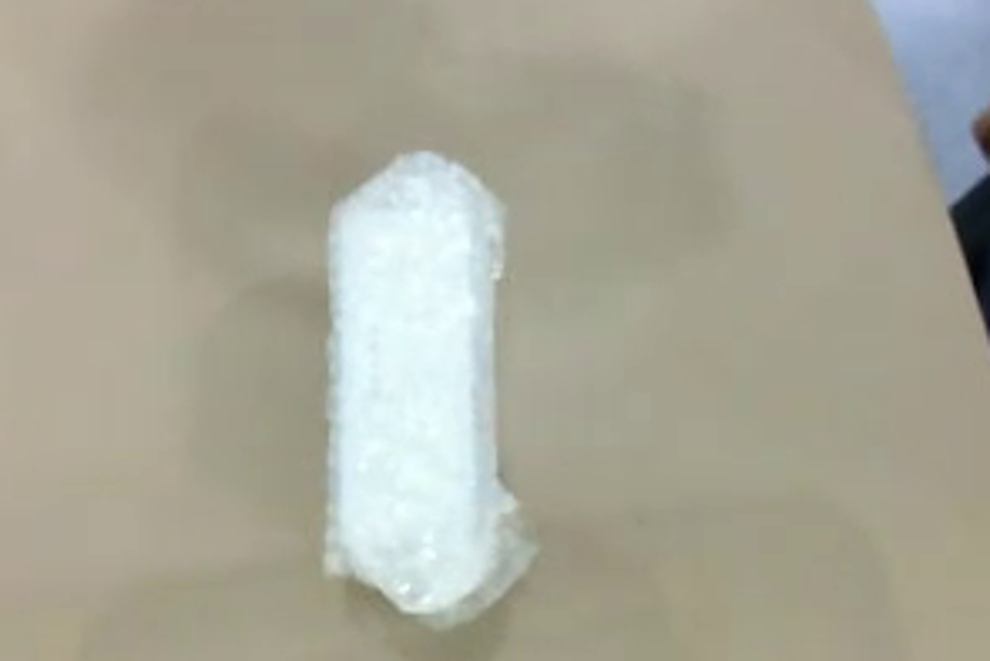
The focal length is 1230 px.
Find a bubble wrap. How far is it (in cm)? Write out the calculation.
Location: (421, 511)
Opposite edges: (330, 390), (495, 390)
Size in pixels = 495 - 330 = 165 px
True size ≈ 5.8 cm
Distance from the camera = focal length · true size / size in pixels = 1230 · 5.8 / 165 = 43.2 cm
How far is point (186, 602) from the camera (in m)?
0.48
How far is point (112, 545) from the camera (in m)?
0.49
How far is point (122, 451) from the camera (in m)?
0.50
